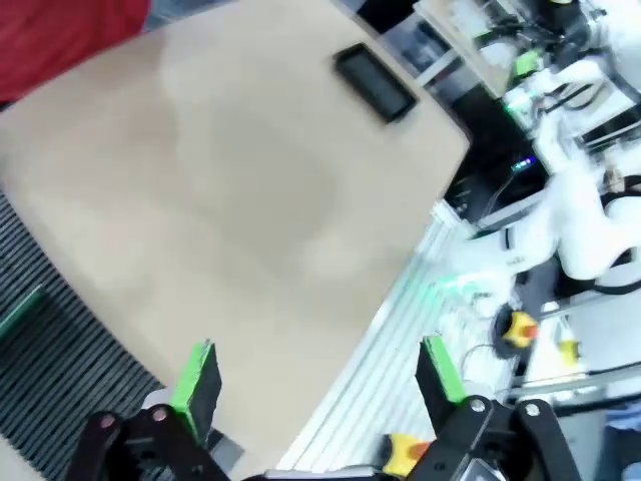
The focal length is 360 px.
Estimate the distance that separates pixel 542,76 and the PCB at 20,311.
76.7 in

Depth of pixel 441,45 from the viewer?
68.5 in

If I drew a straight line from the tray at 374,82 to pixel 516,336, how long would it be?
29.3 in

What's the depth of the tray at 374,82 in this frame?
28.0 in

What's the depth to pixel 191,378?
4.4 in

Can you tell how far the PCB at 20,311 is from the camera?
11.0 in

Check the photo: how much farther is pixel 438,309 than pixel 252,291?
14.4 in

